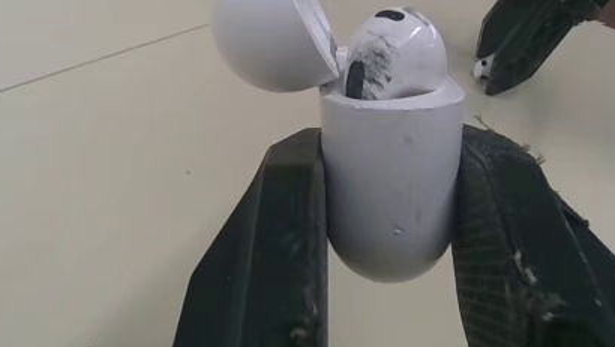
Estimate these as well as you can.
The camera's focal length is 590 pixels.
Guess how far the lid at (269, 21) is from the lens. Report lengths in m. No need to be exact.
0.08

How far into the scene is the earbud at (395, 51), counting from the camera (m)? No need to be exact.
0.08

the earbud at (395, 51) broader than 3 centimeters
no

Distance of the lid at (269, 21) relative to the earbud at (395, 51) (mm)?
17

